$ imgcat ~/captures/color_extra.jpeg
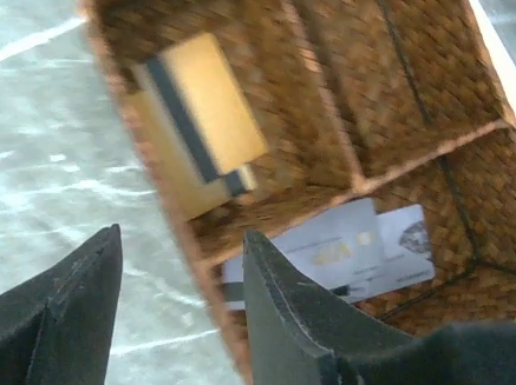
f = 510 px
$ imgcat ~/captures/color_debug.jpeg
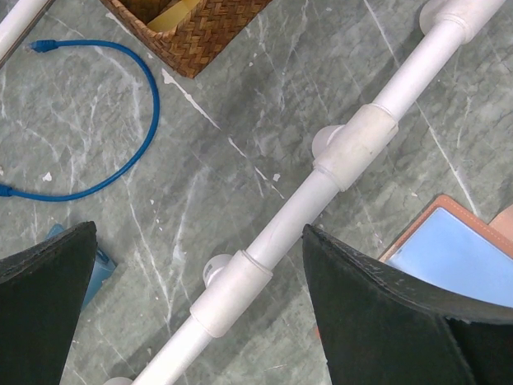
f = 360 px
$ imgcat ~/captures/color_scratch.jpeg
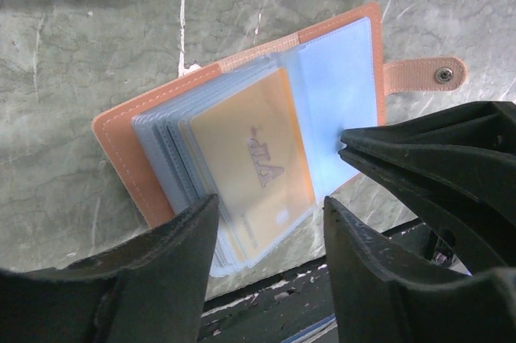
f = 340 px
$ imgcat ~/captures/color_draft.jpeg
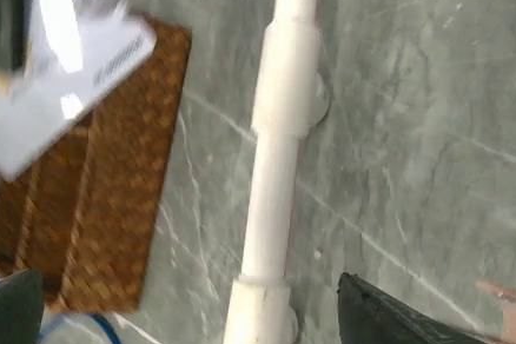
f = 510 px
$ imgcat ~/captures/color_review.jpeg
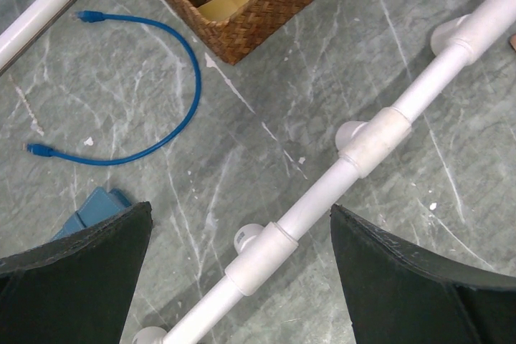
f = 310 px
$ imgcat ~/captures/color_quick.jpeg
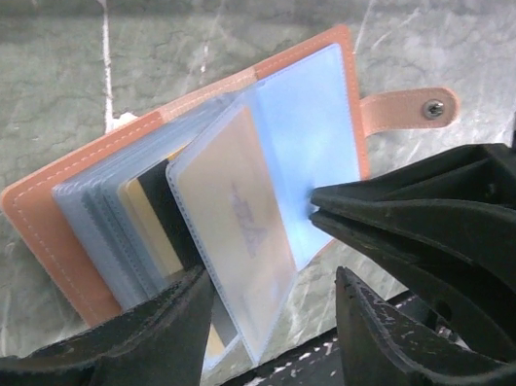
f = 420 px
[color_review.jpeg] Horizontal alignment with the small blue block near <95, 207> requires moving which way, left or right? left
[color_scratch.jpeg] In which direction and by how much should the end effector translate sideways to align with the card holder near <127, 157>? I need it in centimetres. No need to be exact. left by 6
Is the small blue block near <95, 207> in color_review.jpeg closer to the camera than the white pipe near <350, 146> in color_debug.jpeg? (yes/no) No
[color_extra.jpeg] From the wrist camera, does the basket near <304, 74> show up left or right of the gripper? right
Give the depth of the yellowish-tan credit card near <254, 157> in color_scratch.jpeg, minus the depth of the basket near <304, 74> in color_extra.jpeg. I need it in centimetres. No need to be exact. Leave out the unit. -11
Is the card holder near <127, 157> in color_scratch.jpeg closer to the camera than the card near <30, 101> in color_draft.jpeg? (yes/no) Yes
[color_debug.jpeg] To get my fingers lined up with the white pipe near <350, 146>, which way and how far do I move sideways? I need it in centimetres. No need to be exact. right by 11
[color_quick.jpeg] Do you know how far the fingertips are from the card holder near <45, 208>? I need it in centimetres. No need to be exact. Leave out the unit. 8
